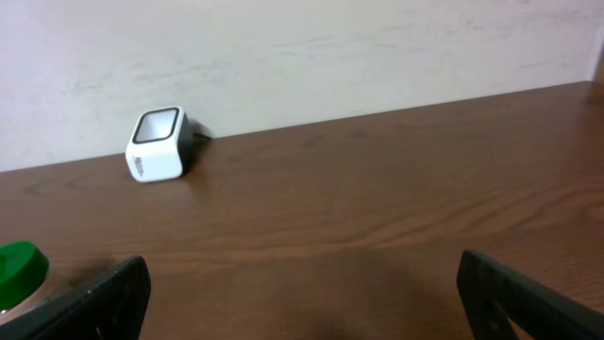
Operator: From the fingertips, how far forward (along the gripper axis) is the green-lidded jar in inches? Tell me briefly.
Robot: Around 4.3 inches forward.
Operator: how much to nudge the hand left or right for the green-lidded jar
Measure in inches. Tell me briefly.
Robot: 8.5 inches left, roughly.
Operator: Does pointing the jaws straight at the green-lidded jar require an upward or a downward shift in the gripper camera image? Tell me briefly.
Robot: Direction: down.
